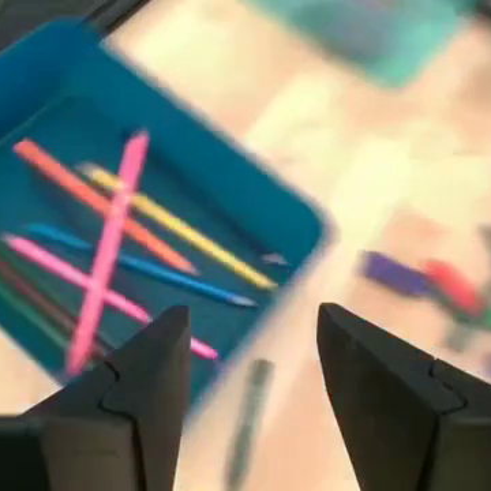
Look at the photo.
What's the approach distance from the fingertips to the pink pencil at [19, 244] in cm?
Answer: 19.9 cm.
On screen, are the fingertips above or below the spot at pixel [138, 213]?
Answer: Below.
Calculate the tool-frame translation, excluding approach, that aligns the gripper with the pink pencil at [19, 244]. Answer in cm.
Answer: Left 15.1 cm and down 4.9 cm.
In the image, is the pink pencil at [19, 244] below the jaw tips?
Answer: No.
